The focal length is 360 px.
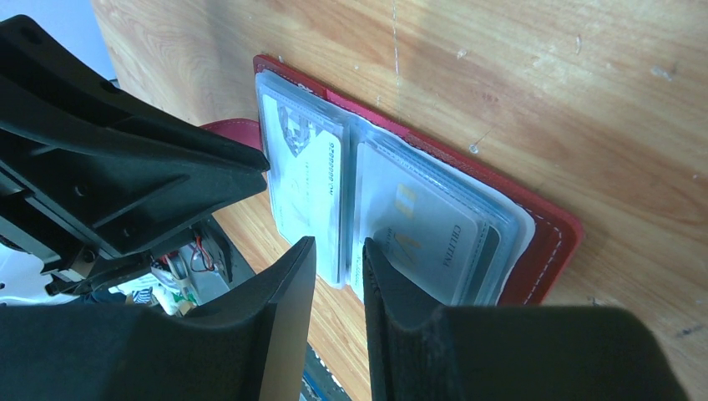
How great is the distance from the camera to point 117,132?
6.02 inches

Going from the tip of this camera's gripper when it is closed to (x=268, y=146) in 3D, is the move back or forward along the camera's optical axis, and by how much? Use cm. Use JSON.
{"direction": "forward", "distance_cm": 3.0}

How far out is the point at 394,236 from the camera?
0.438ft

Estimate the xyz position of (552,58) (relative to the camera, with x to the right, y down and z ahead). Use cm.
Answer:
(4.5, -3.1, 8.0)

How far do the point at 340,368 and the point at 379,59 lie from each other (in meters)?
0.237

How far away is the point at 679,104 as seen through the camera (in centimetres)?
6.6

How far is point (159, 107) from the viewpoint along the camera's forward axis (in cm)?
39.2

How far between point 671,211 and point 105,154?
185 mm

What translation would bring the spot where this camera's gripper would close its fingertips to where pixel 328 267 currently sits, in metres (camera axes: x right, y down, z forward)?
(-0.005, 0.015, 0.031)

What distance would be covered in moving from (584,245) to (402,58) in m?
0.073

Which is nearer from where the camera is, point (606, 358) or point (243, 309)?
point (606, 358)

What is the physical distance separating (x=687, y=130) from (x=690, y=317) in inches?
1.67

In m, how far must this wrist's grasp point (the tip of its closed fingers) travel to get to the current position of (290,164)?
0.046

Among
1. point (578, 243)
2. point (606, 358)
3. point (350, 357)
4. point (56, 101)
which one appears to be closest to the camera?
point (606, 358)

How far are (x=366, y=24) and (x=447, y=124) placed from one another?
0.142 feet

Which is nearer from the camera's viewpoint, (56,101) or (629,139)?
(629,139)

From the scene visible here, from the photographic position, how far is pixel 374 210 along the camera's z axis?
0.454ft

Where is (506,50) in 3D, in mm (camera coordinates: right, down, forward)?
(38, -36, 86)

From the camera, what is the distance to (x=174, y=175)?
0.168 meters

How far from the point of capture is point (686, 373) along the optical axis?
0.276 feet

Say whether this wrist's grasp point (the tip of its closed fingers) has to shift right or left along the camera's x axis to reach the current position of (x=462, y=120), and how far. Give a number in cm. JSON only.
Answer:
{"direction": "right", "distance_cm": 3.8}

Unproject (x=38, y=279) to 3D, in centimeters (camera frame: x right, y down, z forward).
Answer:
(-30.1, 7.8, 34.3)

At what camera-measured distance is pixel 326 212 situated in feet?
0.530

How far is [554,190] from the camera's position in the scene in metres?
0.091

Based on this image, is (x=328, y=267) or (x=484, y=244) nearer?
(x=484, y=244)

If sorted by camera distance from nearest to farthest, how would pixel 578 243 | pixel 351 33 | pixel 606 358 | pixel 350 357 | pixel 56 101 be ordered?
pixel 606 358 → pixel 578 243 → pixel 351 33 → pixel 56 101 → pixel 350 357

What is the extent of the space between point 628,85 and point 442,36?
0.151ft
